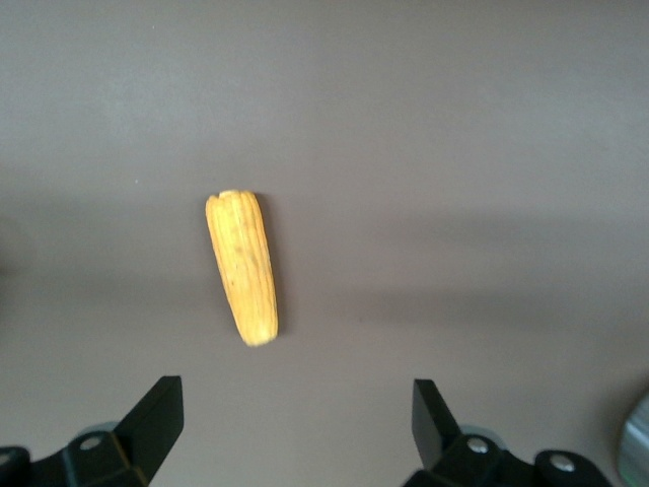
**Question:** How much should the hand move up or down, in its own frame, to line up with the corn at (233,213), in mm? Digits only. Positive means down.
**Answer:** -65

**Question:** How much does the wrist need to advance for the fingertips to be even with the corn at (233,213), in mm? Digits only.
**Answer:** 204

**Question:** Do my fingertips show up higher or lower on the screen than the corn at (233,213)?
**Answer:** lower

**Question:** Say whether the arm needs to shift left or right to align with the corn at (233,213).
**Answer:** left

